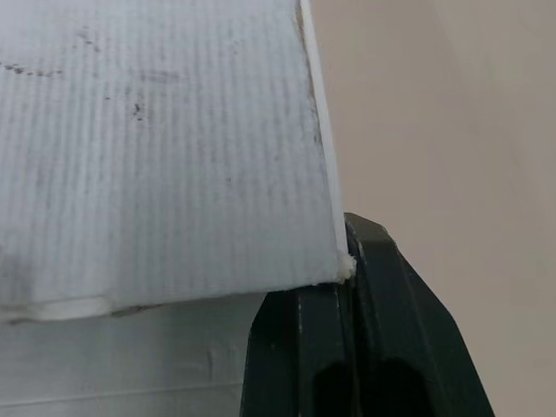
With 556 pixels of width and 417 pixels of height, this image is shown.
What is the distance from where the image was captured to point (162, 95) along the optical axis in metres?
0.077

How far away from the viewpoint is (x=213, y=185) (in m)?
0.070

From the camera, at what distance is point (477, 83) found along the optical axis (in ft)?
0.659

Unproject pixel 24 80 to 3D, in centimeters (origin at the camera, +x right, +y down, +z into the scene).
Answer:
(-4.9, -2.5, 8.1)

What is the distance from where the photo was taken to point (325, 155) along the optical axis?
6.8 centimetres

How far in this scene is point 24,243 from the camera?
0.070 m

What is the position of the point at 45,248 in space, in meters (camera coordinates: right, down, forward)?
(-0.038, 0.006, 0.069)

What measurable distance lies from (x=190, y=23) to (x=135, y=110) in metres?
0.021

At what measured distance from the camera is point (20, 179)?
0.242 ft

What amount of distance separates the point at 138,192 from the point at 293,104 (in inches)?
1.19

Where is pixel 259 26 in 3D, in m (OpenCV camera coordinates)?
(-0.003, -0.035, 0.078)

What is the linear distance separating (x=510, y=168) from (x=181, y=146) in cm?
16.7

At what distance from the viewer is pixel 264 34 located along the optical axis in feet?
0.254

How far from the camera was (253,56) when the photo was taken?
76 millimetres

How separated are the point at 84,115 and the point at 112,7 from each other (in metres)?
0.025

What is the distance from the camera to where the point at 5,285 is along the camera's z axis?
0.069 m
